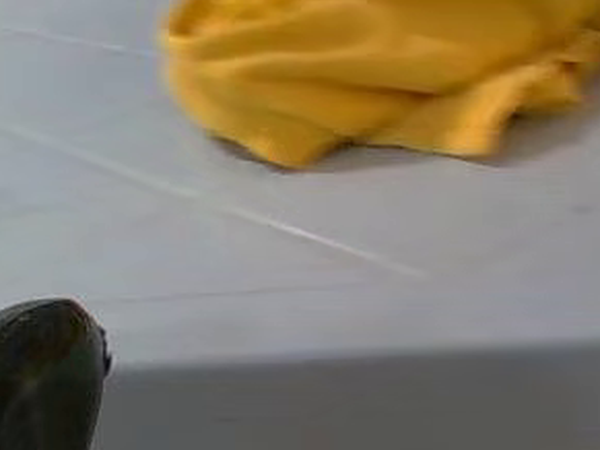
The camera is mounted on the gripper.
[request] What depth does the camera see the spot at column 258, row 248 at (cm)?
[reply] 26.5 cm
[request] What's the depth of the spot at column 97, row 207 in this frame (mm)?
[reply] 311 mm
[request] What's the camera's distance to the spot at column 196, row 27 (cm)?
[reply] 35.0 cm
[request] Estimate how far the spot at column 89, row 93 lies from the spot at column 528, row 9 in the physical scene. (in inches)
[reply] 9.1 in
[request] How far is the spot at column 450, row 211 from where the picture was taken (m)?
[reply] 0.266 m
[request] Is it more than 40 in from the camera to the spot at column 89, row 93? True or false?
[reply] False
